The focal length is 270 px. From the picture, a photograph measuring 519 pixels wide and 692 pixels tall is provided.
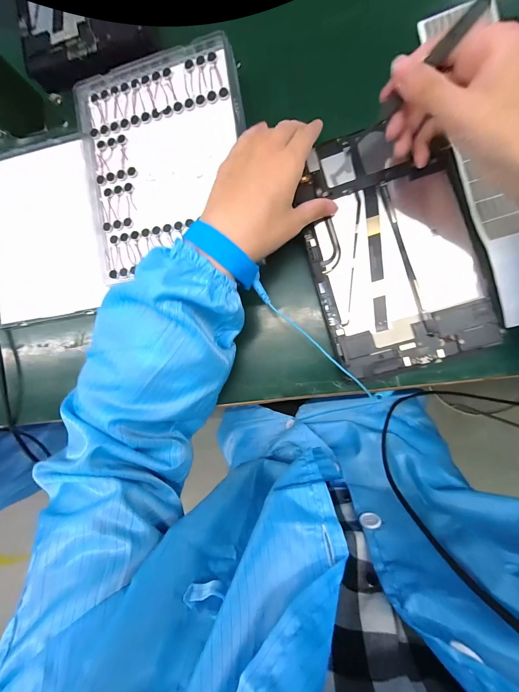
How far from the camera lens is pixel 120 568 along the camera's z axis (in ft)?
0.629

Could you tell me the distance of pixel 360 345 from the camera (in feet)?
0.884

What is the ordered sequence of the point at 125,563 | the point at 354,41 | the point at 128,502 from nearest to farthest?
the point at 125,563
the point at 128,502
the point at 354,41

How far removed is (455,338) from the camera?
0.256m

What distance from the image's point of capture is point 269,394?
0.297 meters

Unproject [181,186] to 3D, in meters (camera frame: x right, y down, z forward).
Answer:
(-0.077, -0.159, 0.272)

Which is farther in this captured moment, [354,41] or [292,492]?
[354,41]

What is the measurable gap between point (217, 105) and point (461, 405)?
39.84 inches

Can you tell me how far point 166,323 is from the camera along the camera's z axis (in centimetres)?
21.3

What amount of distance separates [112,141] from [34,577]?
38.3 cm

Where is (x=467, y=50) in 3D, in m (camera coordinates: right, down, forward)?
(0.145, -0.206, 0.191)

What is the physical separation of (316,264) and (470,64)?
169mm

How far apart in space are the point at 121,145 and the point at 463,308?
0.377m

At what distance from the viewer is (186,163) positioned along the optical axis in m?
0.272

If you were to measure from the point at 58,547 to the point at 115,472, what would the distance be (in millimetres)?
60

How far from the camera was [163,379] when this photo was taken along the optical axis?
23.3 centimetres

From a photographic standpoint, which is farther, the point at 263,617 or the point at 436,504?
the point at 436,504

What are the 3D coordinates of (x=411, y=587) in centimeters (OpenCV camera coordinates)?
(11.3, 18.0, 20.5)

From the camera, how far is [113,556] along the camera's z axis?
0.196 metres

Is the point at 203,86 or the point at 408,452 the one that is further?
the point at 408,452

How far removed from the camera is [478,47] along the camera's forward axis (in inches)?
7.34

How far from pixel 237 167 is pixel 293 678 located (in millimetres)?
313

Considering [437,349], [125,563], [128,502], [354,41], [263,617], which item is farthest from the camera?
[354,41]
